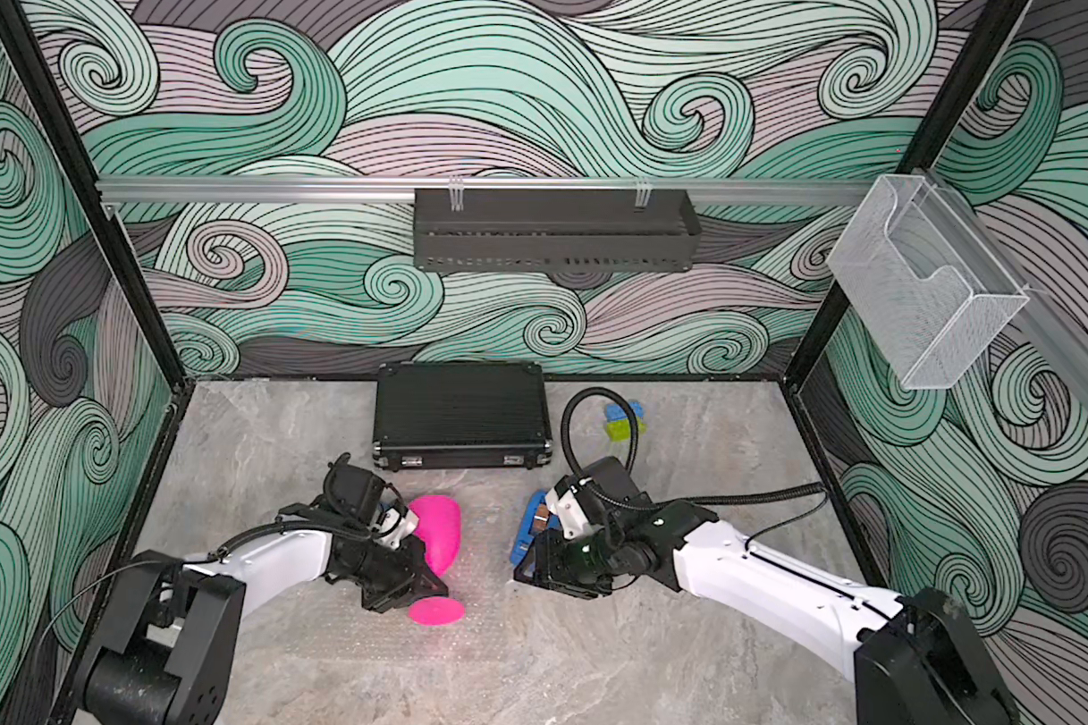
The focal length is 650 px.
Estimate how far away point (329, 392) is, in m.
1.225
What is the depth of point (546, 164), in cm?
96.6
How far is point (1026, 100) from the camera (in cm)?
77.8
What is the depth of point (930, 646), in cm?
48.9
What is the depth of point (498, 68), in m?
0.857
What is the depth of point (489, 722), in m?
0.838
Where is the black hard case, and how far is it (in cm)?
(416, 425), 110.7 cm
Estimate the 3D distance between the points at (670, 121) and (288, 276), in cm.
65.2
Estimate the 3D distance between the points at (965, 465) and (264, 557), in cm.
90.4
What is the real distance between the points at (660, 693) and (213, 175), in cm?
97.5
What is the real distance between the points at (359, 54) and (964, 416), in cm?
93.8
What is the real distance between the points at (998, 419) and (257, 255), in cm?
108.5
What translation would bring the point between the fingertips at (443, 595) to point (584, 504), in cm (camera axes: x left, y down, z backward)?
-15.8, -14.4, 17.2
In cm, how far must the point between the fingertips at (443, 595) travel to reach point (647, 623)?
29.7
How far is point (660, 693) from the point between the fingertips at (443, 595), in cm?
31.3
